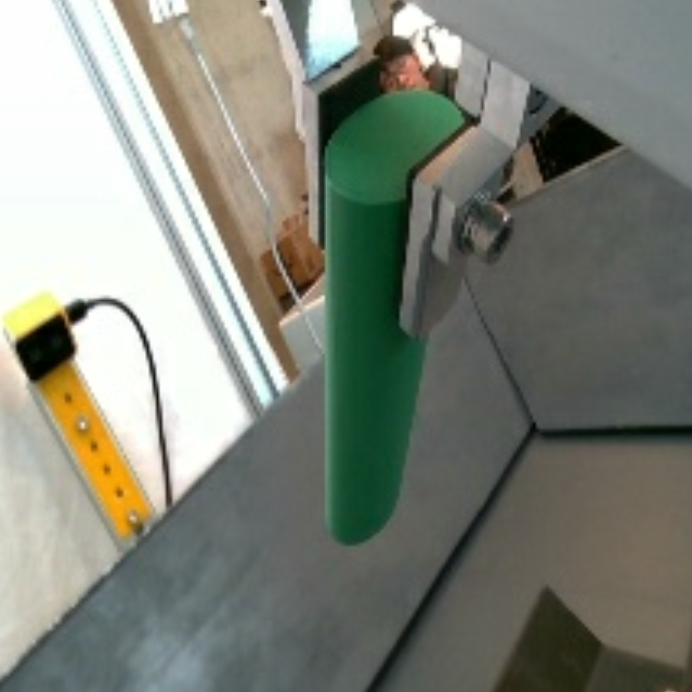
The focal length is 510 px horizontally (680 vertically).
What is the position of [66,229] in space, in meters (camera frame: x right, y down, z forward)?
(-0.278, -0.087, 0.507)

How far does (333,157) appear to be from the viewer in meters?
0.128

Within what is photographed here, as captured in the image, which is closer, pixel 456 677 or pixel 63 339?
pixel 456 677

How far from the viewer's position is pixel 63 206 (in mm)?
508

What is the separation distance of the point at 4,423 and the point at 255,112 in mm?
2978

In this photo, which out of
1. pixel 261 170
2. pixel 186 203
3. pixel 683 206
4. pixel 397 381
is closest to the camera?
pixel 397 381

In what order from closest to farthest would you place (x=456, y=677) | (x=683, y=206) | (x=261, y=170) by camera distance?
(x=456, y=677)
(x=683, y=206)
(x=261, y=170)

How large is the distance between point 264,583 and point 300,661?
0.185 ft

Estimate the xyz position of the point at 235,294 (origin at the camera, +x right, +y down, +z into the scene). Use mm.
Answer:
(-122, -43, 566)

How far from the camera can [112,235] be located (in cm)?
52.9

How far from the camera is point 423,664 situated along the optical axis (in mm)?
375

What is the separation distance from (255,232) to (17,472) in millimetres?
2612

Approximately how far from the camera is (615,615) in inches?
12.42

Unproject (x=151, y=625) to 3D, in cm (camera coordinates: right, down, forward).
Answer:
(-15.1, 16.3, 38.9)

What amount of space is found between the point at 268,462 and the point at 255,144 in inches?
114.05

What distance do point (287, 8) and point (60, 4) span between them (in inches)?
21.36

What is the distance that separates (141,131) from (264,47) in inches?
122.62

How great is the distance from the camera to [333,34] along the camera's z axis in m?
0.131

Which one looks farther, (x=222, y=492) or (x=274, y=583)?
(x=222, y=492)

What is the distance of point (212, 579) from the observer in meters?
0.412

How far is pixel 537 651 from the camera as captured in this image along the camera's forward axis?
0.953ft

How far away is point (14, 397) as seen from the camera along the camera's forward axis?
466 mm

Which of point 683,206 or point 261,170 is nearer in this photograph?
point 683,206
